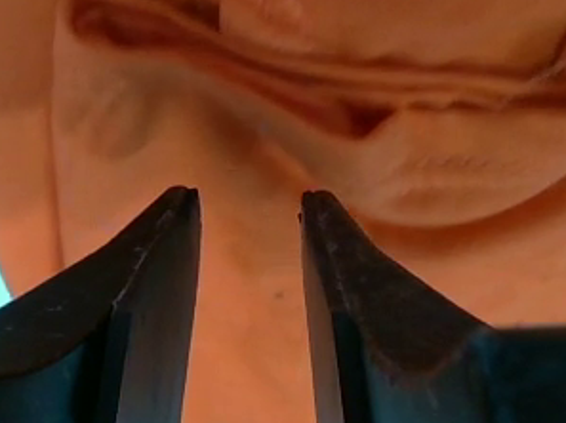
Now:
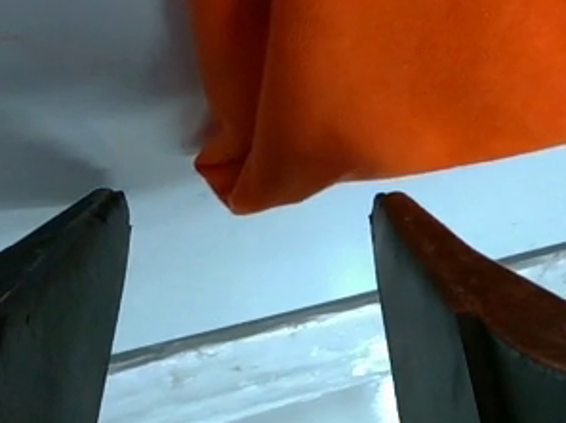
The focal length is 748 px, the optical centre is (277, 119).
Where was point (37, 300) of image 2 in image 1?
on the gripper
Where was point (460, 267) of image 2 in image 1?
on the gripper
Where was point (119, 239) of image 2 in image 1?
on the gripper
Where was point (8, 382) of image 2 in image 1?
on the gripper
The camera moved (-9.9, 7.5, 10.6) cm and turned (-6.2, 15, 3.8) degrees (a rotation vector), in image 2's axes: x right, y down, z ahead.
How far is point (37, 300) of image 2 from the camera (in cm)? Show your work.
In image 1: it moves with the camera, so can't triangulate
Depth ≈ 9.5 cm
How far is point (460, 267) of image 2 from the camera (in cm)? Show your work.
In image 1: it moves with the camera, so can't triangulate
Depth ≈ 9.9 cm
